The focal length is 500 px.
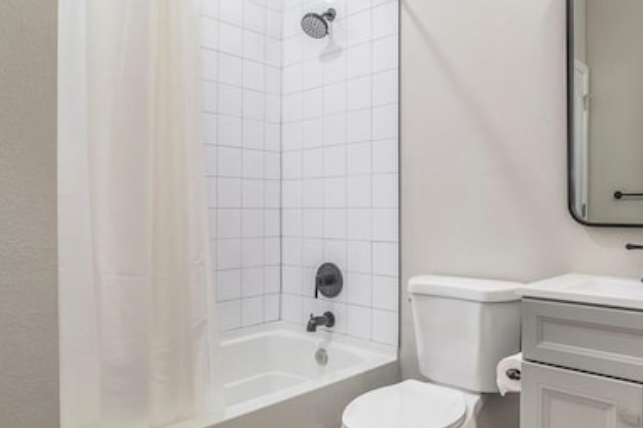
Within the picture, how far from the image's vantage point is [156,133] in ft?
5.27

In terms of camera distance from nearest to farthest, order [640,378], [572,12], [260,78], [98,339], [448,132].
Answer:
[640,378] < [98,339] < [572,12] < [448,132] < [260,78]

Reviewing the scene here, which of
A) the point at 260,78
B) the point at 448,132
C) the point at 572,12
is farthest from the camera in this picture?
the point at 260,78

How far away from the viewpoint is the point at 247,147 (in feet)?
8.56

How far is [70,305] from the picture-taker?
56.5 inches

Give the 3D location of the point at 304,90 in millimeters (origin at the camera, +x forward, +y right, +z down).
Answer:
(2661, -94, -661)

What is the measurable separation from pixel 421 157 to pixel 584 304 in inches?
40.8

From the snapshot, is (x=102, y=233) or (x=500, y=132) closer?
(x=102, y=233)

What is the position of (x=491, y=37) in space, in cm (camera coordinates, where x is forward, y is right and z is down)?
(199, 67, -69)

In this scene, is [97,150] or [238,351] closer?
[97,150]

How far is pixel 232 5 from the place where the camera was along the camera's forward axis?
8.36ft

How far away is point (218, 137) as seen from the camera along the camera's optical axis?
2487 mm

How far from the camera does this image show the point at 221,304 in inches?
98.7

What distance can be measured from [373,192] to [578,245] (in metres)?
0.91

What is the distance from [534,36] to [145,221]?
1539 millimetres

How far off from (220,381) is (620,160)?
1531 millimetres

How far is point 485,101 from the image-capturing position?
2.01 meters

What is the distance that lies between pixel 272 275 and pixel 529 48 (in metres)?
1.65

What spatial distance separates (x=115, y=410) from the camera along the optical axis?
1.48m

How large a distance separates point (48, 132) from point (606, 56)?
1.73 metres

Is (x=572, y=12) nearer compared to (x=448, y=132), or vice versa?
(x=572, y=12)

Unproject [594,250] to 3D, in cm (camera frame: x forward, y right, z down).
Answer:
(173, 93, 12)

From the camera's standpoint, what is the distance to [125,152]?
154cm
